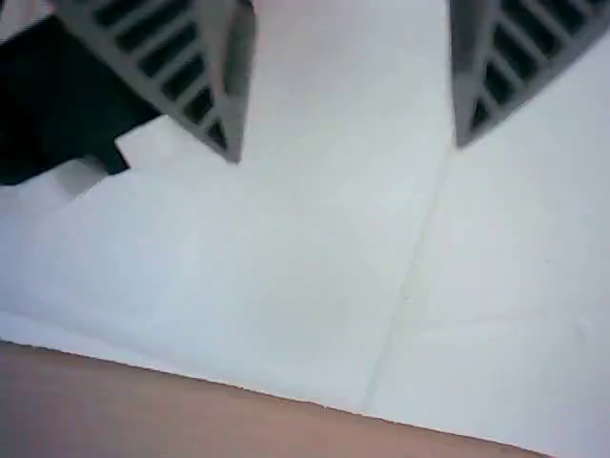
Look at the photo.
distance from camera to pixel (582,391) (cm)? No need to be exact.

30 centimetres from the camera.

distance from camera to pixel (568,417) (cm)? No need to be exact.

30 centimetres from the camera.

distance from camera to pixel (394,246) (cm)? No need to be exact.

28 centimetres from the camera.

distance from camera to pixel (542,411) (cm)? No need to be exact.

30 centimetres from the camera.

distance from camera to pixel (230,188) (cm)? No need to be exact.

27 centimetres from the camera.

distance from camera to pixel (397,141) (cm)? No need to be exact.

27 centimetres from the camera.

